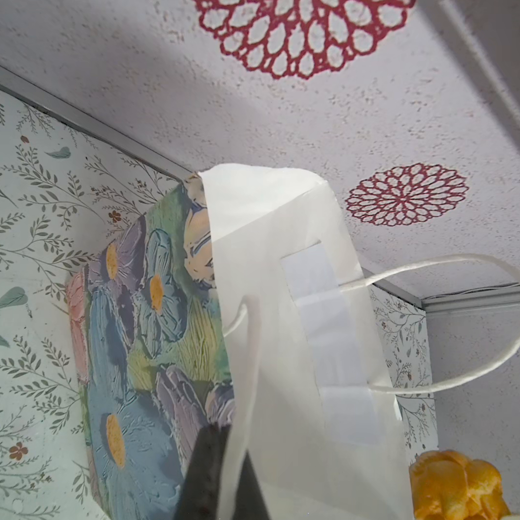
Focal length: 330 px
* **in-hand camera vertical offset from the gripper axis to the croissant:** down: 10.3 inches
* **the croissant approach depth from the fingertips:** 4.8 inches
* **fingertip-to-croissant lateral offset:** right: 9.2 inches
